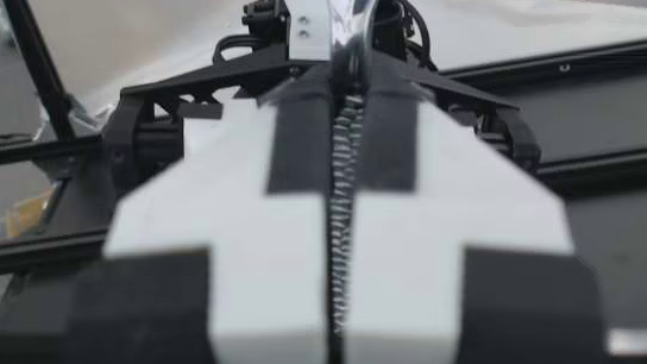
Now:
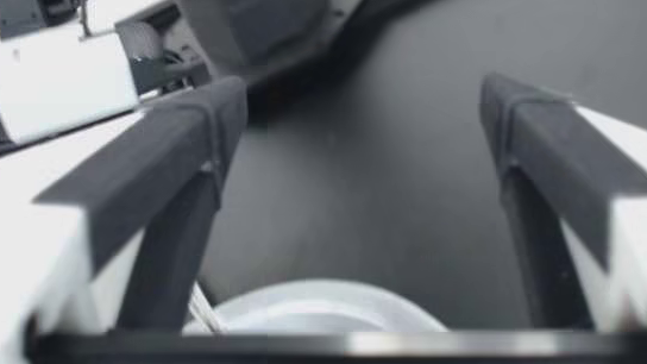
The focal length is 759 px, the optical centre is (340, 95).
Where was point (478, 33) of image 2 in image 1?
[601, 267]
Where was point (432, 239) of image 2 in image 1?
out of view
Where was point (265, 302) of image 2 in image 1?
out of view
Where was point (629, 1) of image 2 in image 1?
out of view
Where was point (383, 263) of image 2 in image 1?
out of view
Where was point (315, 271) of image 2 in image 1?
out of view
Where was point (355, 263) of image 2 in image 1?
out of view
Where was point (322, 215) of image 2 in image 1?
out of view
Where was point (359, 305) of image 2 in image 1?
out of view
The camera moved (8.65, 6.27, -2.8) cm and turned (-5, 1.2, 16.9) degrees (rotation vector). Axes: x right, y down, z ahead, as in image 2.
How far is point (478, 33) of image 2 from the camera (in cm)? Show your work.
Same point in image 1: (601, 267)
Lens distortion: small
Corrected for the turn = (601, 267) rotated by (5, -1.2, -16.9) degrees = (609, 120)
Shift in x = 609 - 478 = 131 px
Pixels from centre = 609 - 340 = 269 px
Depth = (focal length * move right - pixels from centre * move ahead) / shift = (759 * 8.65 - 269 * (-2.8)) / 131 = (6565.35 - (-753.2)) / 131 = 7318.55 / 131 = 55.9 cm
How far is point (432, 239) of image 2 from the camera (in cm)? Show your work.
Same point in image 1: out of view, so can't triangulate
Depth: about 43.1 cm
